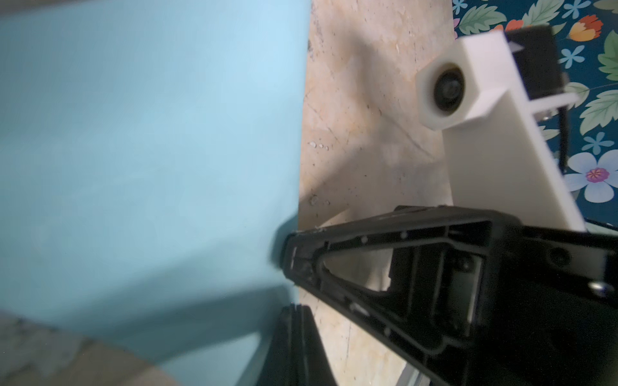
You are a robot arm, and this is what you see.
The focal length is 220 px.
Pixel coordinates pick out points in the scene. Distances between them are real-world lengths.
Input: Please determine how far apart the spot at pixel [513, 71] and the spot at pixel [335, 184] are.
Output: Somewhere around 8.5 cm.
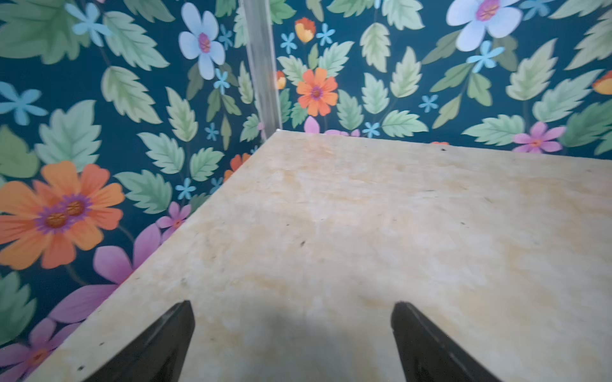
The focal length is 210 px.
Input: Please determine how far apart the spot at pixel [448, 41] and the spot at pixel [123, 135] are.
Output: Somewhere around 50.0 cm.
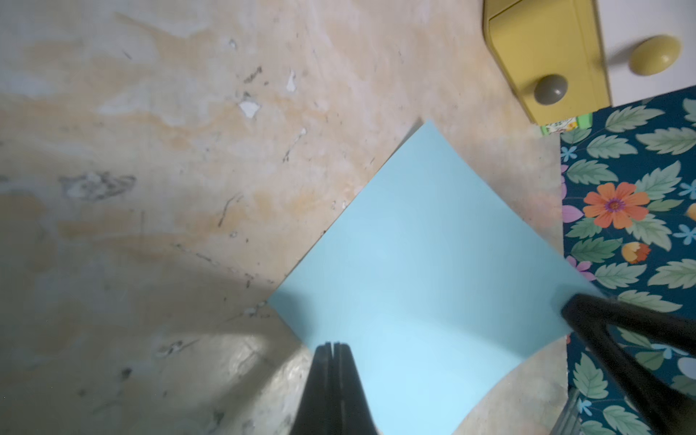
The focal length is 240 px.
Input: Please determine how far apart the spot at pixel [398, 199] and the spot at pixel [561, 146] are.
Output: Somewhere around 69.3 cm.
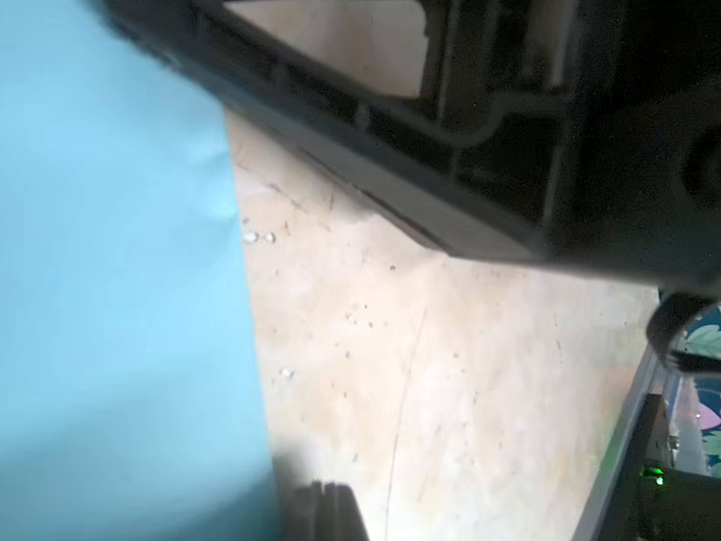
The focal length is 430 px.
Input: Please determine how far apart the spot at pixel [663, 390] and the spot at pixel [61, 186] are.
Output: Somewhere around 45.3 cm.
